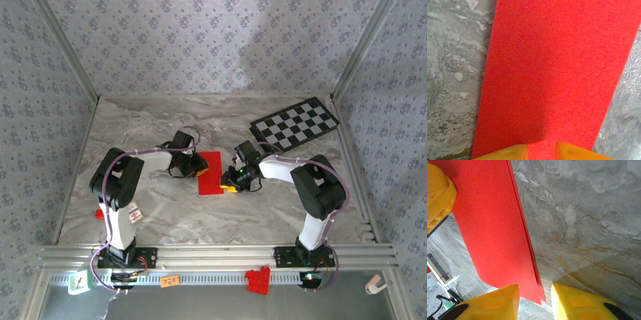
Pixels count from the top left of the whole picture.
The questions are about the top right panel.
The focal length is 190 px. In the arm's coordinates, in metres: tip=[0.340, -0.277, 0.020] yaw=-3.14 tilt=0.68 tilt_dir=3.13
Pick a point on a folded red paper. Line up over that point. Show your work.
Folded red paper: pixel (558, 64)
Where the gripper would land: (535, 149)
Gap right in the picture ~ 0.012 m
Gap up in the picture ~ 0.044 m
Picture right, in the arm's axes = (cos(yaw), sin(yaw)) = (cos(-3.14), sin(-3.14)) = (-1.000, -0.002)
Picture up, in the arm's axes = (-sin(yaw), cos(yaw)) = (0.002, -1.000)
Move = gap right * picture right + gap up * picture up = 0.012 * (-1.000, -0.002) + 0.044 * (0.002, -1.000) = (-0.012, -0.044) m
Target = tip + move = (0.340, -0.277) + (-0.012, -0.044) = (0.328, -0.321) m
Length of the move = sqrt((-0.012)**2 + (-0.044)**2) = 0.046 m
Lined up to begin with (within 0.02 m)? 0.046 >= 0.02, so no
